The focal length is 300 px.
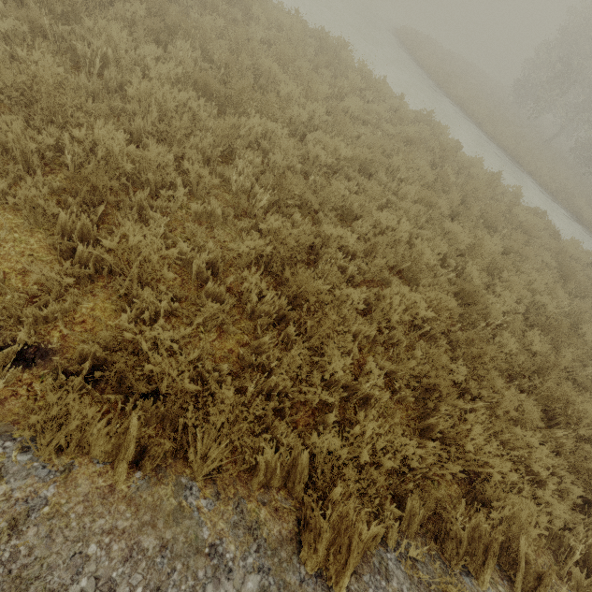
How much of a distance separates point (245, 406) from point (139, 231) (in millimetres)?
2029

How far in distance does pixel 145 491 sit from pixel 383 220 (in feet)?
16.9

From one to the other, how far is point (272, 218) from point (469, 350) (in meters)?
3.59

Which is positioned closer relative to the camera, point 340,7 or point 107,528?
point 107,528

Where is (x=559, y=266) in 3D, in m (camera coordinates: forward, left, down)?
(9.58, -8.46, -0.95)

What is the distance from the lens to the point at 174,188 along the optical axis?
160 inches

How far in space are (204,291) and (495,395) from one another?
4296 mm

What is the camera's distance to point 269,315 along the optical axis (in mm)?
3632

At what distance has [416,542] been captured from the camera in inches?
113

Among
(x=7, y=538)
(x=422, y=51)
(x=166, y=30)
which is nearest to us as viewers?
(x=7, y=538)

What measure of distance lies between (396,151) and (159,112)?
6215 millimetres

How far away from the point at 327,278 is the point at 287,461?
238cm

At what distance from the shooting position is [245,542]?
210 cm

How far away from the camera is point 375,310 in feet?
14.6

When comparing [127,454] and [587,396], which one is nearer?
[127,454]

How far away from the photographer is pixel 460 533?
2862 mm

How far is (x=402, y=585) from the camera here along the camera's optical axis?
7.84 ft

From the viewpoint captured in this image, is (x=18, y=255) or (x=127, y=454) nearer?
(x=127, y=454)

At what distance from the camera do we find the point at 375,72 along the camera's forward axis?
1435 cm

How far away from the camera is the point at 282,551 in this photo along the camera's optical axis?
2170mm

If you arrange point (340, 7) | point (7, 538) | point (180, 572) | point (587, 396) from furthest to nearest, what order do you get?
point (340, 7) > point (587, 396) > point (180, 572) > point (7, 538)

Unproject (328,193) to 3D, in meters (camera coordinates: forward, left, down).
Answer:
(5.27, -0.58, -1.81)

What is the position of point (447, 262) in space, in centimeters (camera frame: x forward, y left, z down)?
(639, -324, -72)
